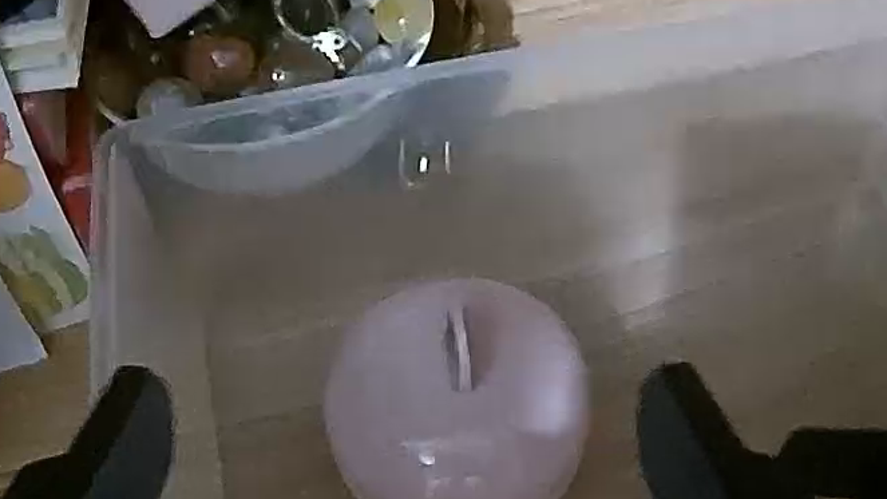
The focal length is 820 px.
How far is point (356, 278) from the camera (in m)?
0.241
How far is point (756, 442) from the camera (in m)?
0.196
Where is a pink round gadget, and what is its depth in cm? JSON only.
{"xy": [455, 428], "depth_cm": 16.3}
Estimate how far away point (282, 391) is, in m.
0.215
